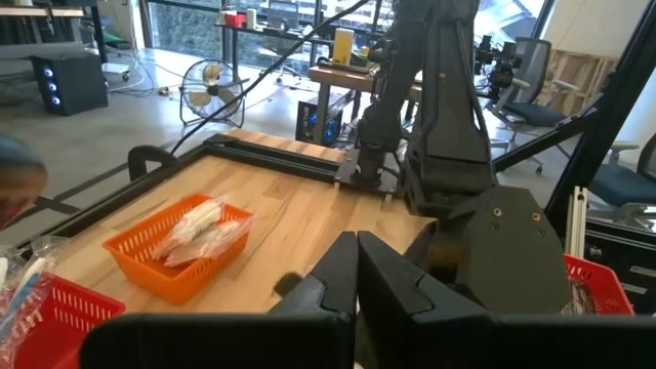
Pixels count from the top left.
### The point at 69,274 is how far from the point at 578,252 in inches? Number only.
29.5

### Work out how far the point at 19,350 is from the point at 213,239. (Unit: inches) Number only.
8.0

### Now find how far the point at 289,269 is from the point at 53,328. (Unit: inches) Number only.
10.4

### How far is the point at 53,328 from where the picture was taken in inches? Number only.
13.4

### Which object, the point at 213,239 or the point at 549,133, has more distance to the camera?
point at 549,133

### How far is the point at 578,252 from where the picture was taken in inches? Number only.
21.4

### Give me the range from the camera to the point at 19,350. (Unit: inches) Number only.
12.5

